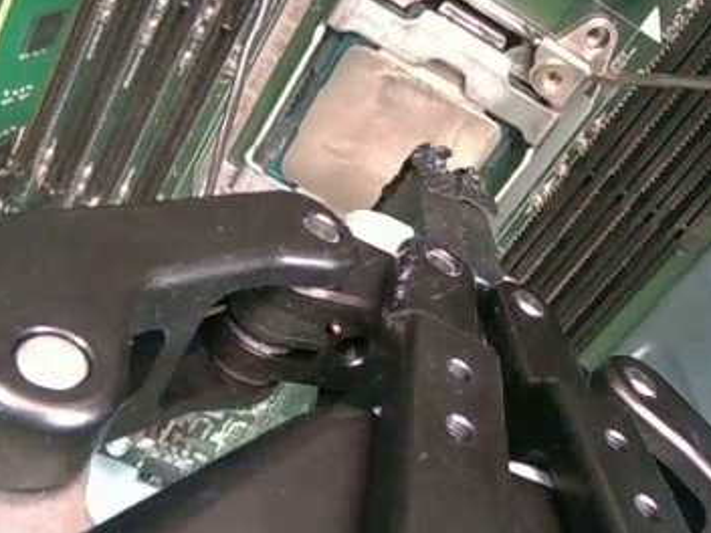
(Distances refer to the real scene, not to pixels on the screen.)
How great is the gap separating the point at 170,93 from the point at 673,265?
139 mm

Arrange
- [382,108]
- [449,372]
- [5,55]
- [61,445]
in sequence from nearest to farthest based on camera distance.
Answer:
[61,445]
[449,372]
[5,55]
[382,108]

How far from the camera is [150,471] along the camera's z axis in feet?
0.87

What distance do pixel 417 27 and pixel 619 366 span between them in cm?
9.3

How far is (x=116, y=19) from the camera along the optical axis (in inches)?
7.16

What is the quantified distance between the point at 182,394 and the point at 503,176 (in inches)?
4.80

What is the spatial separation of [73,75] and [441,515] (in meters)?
0.15

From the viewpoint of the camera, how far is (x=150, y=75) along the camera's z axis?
0.621 feet

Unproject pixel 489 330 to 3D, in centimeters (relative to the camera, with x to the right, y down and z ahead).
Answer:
(2.0, 0.9, 11.9)

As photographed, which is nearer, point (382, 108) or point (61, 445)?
point (61, 445)

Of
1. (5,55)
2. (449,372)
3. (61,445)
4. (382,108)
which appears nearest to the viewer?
(61,445)

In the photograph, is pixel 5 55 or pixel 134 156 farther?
pixel 134 156

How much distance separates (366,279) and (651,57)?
0.11 m

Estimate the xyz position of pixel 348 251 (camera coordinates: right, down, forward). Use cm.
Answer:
(-0.1, -0.2, 11.5)

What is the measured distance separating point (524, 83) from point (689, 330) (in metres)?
0.08

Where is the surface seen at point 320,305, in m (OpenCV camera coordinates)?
(-0.005, 0.005, 0.109)

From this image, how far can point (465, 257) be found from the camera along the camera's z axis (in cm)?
13.9

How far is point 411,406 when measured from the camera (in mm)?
82

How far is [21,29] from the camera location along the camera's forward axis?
0.16 metres

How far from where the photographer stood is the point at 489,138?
0.19 meters

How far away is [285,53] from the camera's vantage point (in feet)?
0.61

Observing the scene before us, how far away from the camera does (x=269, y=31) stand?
0.603 feet

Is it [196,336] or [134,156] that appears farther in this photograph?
[134,156]
